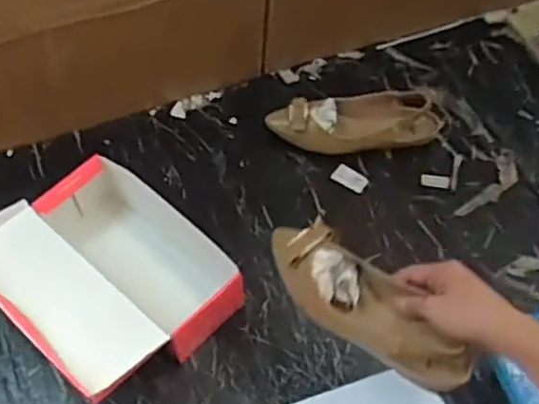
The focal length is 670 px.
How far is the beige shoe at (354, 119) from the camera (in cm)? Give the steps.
Edges: (268, 128), (442, 116)
True span parallel to the image plane ≈ 26.9 cm
Span in the image = √((442 − 268)² + (128 − 116)²) = 174 px
Depth = focal length × true span / span in the image = 670 × 26.9 / 174 = 103.6 cm
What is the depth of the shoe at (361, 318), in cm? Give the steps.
Edges: (272, 234), (461, 386)
True span parallel to the image plane ≈ 26.0 cm
Span in the image = √((461 − 272)² + (386 − 234)²) = 243 px
Depth = focal length × true span / span in the image = 670 × 26.0 / 243 = 71.7 cm
